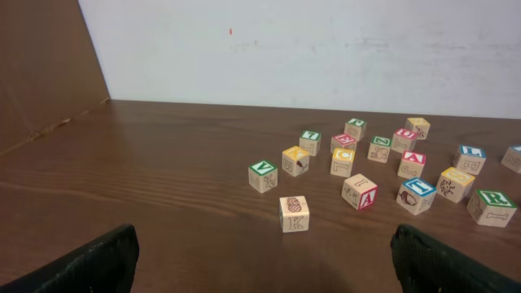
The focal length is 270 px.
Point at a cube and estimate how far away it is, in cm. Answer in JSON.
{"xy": [491, 207], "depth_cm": 29.5}
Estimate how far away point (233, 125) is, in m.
0.55
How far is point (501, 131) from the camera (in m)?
0.50
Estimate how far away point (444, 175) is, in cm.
34.3
